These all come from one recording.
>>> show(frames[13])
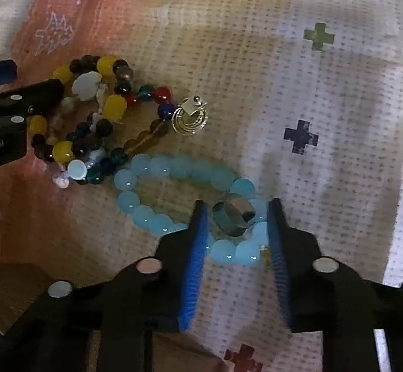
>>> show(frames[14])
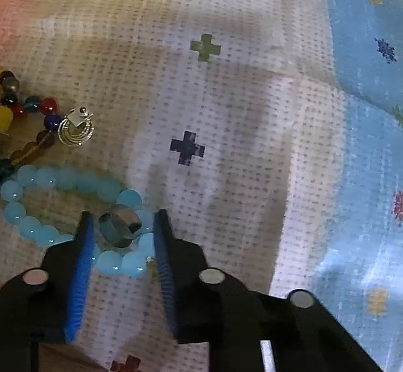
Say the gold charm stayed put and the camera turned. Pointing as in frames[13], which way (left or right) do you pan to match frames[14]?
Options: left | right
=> right
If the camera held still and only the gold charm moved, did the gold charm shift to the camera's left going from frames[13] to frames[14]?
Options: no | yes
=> yes
